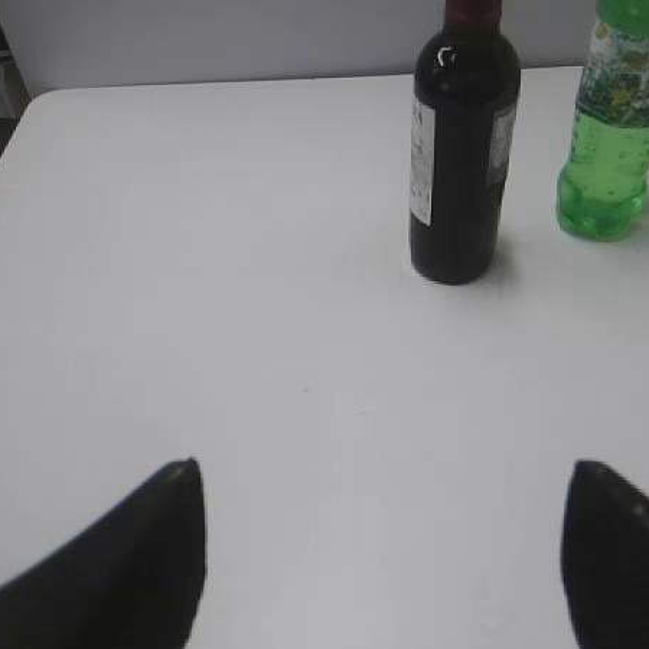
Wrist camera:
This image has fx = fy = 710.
- claw alignment to the green soda bottle seen at (617,123): 14.8 centimeters right and 3.5 centimeters up
- required fingertip move to reach the red wine bottle seen at (463,144): 4.7 centimeters right, 2.8 centimeters up and 29.9 centimeters forward
- TCP to the green soda bottle seen at (617,123) along tool axis: 35.2 centimeters
